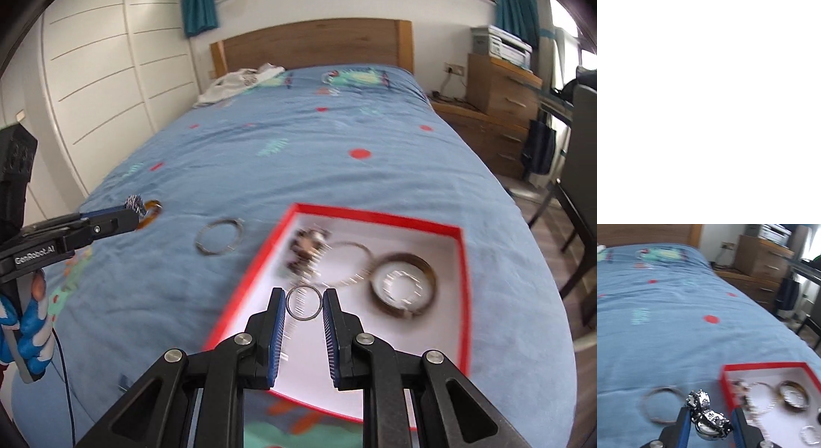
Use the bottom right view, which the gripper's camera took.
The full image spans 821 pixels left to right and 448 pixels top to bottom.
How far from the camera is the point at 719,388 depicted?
290mm

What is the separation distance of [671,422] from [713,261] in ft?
6.147

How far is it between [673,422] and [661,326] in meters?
0.262

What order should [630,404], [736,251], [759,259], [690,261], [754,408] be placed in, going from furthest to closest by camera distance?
[736,251]
[759,259]
[690,261]
[754,408]
[630,404]

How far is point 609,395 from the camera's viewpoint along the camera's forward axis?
228 mm

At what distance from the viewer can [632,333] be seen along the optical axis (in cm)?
37.2

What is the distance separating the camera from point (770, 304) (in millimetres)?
1917

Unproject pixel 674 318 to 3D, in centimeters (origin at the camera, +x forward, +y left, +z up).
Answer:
(47.1, 9.5, 5.0)

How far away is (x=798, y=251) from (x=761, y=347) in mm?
1801

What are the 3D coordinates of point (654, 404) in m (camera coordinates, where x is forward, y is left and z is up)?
(0.237, 0.083, -0.100)

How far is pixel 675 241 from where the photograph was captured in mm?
1500

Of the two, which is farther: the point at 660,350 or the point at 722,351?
the point at 722,351

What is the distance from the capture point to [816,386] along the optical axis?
302 mm

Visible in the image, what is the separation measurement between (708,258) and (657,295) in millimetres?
1395

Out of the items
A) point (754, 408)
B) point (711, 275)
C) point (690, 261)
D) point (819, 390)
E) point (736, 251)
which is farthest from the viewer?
point (736, 251)

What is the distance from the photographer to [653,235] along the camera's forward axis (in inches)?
54.55

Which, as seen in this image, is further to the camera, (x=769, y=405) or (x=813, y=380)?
(x=813, y=380)

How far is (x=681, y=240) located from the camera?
151.2 centimetres

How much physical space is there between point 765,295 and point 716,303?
4.519 feet

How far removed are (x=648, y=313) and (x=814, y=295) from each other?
1.810m

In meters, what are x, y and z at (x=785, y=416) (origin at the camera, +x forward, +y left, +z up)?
(0.262, -0.137, -0.139)

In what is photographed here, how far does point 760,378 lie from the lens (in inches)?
12.94

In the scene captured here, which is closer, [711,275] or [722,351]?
[722,351]
